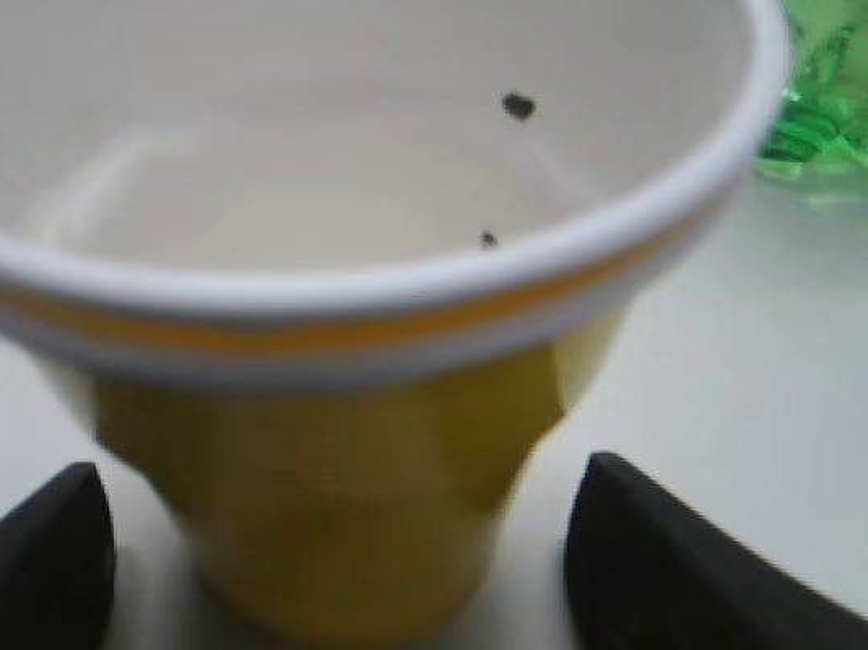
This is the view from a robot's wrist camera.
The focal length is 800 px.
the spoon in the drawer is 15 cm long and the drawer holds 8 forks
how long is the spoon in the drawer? the spoon in the drawer is 15 cm long.
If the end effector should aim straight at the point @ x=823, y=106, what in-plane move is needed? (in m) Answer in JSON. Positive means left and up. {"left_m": -0.106, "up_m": 0.051}
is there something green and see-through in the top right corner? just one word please yes
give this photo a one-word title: cup
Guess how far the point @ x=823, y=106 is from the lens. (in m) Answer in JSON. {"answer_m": 0.175}
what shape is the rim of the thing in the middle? round, like a ring
